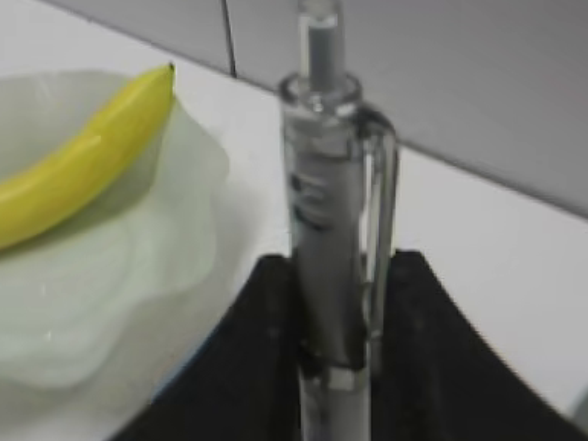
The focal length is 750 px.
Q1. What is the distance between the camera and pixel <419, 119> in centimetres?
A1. 48.0cm.

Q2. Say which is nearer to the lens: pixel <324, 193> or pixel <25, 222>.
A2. Pixel <324, 193>.

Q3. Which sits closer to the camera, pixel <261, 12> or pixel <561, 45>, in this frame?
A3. Pixel <561, 45>.

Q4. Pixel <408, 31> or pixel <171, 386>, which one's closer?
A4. Pixel <171, 386>.

